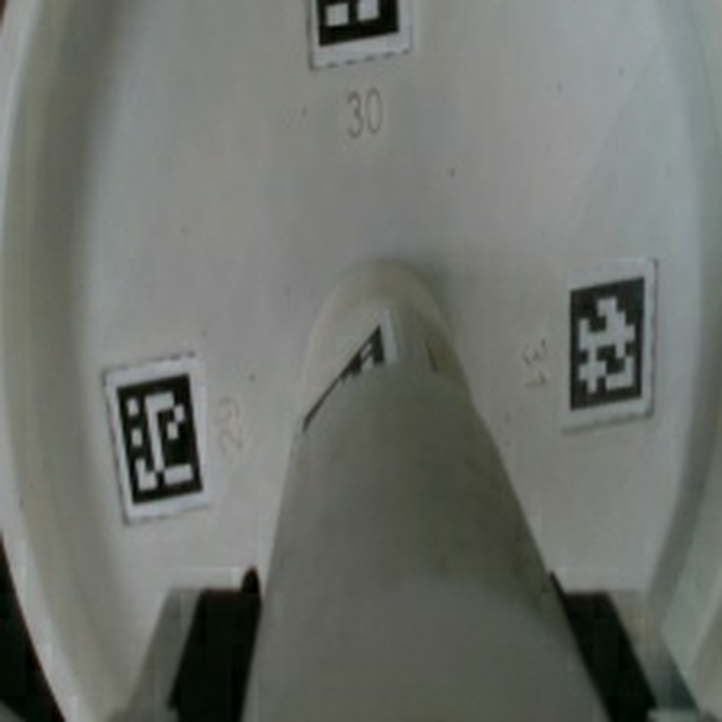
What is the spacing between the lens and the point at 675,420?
0.14m

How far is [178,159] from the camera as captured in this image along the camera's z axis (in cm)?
13.1

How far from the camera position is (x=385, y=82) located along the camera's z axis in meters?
0.13

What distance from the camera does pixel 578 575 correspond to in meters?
0.15

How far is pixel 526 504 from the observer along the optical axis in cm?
14.8

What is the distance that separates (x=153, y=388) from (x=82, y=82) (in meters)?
0.05

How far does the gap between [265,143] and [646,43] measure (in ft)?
0.32

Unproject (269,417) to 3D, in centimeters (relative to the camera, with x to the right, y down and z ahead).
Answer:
(-2.7, 1.0, 14.3)

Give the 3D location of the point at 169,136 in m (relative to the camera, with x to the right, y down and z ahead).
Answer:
(-0.050, -0.031, 0.130)

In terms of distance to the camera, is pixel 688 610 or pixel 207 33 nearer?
pixel 207 33

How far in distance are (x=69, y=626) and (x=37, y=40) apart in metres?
0.09

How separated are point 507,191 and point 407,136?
1.08 inches

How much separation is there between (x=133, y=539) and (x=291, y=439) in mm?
49

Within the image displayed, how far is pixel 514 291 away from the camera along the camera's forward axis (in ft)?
0.45

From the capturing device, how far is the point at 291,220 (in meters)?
0.13

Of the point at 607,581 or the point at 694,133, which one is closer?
the point at 694,133

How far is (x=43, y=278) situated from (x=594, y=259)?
0.14 meters

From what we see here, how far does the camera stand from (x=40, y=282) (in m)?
0.13

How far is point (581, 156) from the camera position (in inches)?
5.17

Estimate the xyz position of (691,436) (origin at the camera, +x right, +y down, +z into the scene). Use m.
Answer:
(0.091, 0.013, 0.143)
